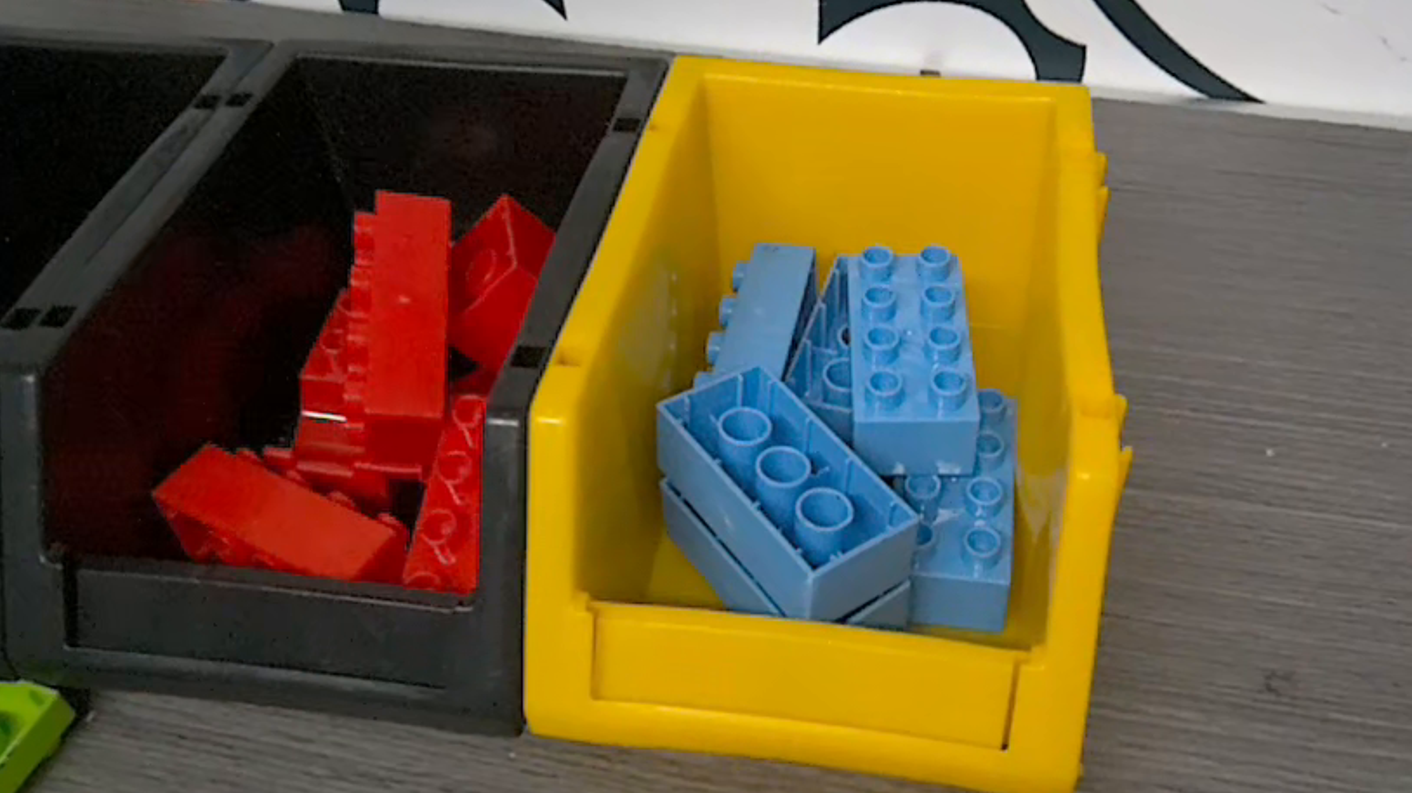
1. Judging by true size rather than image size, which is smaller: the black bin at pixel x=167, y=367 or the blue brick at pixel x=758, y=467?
The blue brick
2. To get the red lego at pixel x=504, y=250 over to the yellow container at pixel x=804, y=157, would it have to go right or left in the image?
Right
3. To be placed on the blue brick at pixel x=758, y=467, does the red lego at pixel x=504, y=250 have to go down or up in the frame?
Down
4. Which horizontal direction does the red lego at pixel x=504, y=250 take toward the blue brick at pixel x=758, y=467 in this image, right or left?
Right
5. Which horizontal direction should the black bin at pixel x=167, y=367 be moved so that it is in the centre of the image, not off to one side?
Right
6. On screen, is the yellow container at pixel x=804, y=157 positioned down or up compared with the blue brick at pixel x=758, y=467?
Up
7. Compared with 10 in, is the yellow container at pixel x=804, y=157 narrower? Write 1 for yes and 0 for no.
1
